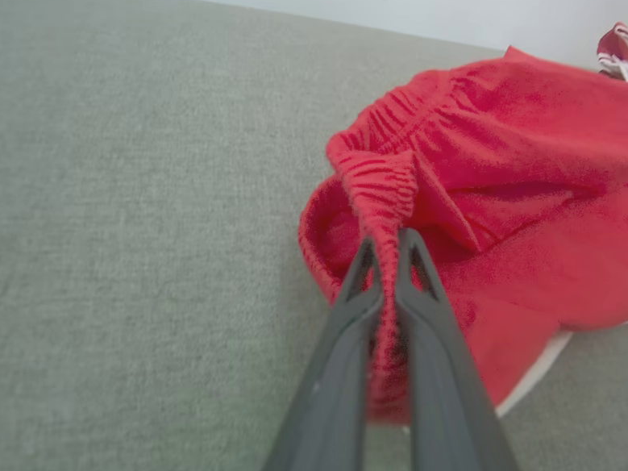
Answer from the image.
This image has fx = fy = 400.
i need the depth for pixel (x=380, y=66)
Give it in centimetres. approximately 30.6 cm
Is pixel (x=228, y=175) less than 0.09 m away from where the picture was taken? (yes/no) no
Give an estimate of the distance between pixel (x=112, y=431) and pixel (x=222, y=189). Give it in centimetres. approximately 10.4 cm
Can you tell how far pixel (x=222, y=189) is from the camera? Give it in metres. approximately 0.190 m
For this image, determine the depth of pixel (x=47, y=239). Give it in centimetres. approximately 16.3 cm
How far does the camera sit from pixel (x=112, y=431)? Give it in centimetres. approximately 12.8 cm
